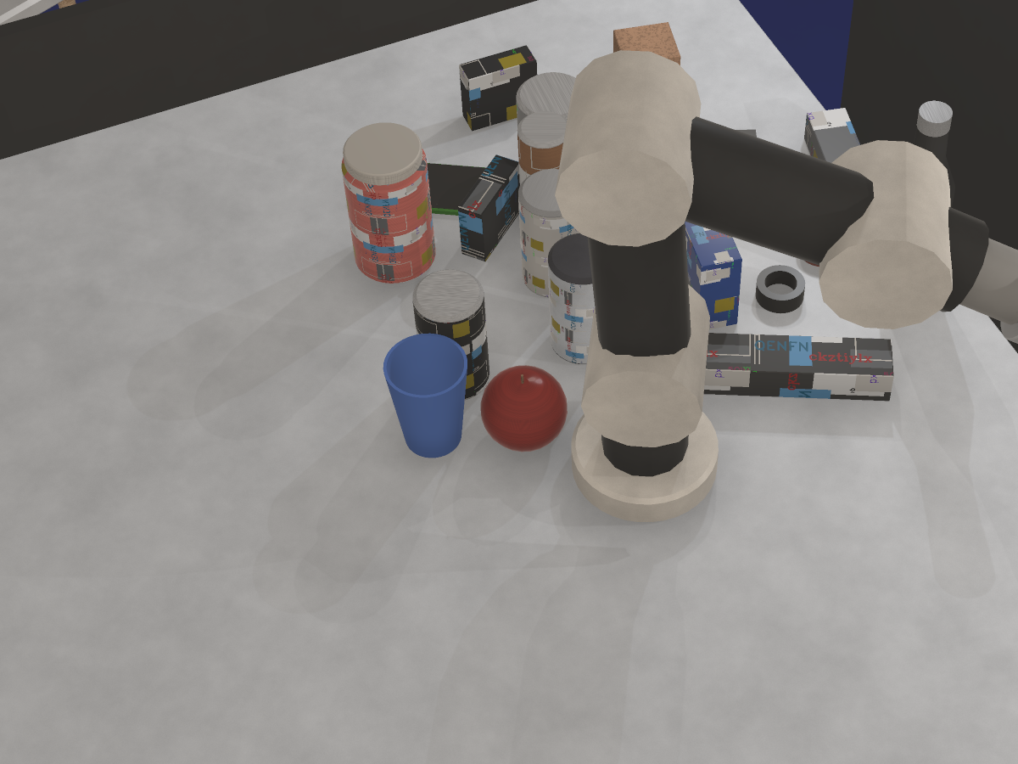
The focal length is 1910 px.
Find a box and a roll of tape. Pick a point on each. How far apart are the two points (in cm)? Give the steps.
Box: pixel (799, 367), depth ~ 179.4 cm
Roll of tape: pixel (780, 278), depth ~ 190.7 cm
Offset in the image plane ~ 9.0 cm
Depth offset = 190.7 - 179.4 = 11.3 cm
Total distance = sqrt(offset in the image plane**2 + depth offset**2) = sqrt(9.0**2 + 11.3**2) = 14.4 cm
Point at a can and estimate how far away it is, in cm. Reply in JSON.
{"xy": [455, 319], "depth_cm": 174.0}
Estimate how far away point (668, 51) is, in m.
2.06
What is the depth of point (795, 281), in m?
1.90
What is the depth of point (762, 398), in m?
1.82
